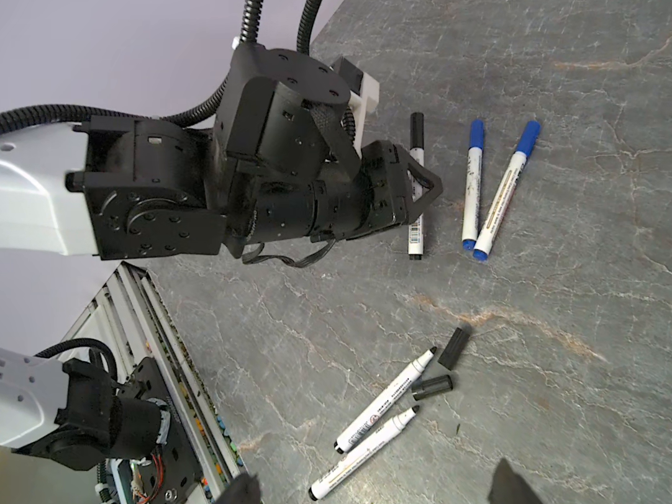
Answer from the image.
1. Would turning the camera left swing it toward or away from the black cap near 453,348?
away from
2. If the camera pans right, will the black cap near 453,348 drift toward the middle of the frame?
yes
